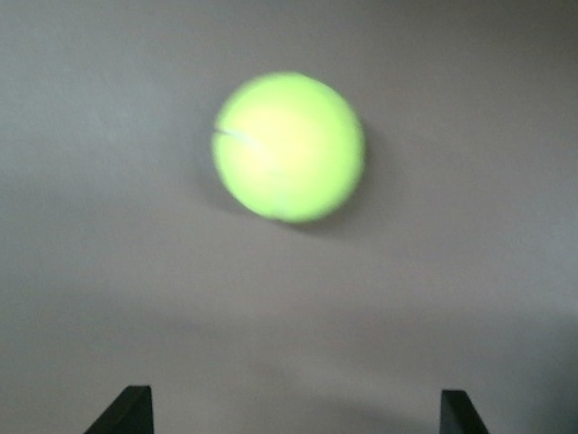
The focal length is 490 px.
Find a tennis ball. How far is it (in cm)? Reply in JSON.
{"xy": [288, 136], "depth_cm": 20.6}
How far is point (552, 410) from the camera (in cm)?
25.8
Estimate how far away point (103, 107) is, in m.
0.259
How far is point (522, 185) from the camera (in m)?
0.257
